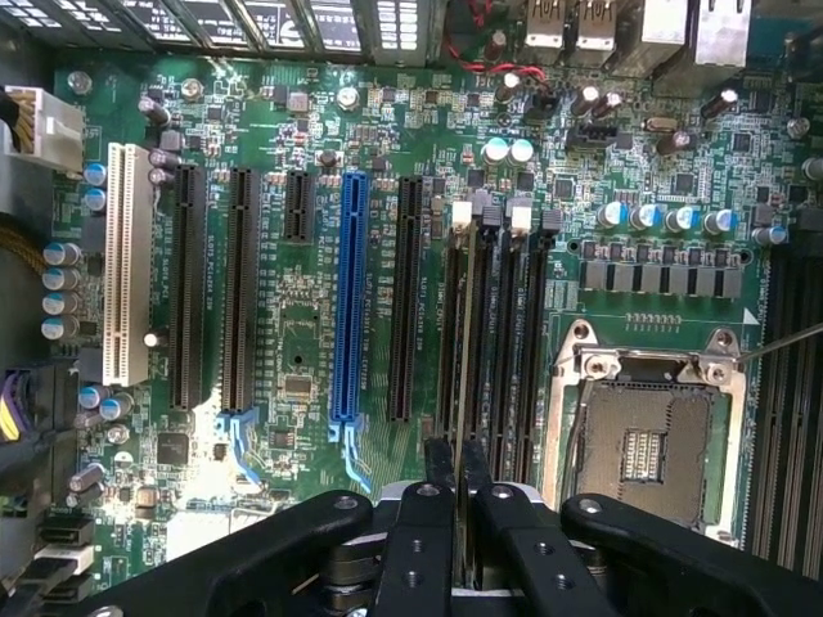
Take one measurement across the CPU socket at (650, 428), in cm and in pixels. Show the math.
Real size ≈ 7.8 cm
Endpoints: (545, 420), (741, 436)
Size in the image = √((741 - 545)² + (436 - 420)²) = 197 px
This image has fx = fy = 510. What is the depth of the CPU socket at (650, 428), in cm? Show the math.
Distance from the camera = focal length · real size / size in the image = 510 · 7.8 / 197 = 20.2 cm
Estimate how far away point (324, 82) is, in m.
0.19
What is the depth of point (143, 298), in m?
0.18
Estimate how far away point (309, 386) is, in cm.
19.3
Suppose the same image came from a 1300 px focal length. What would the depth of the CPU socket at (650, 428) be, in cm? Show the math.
Distance from the camera = focal length · real size / size in the image = 1300 · 7.8 / 197 = 51.5 cm
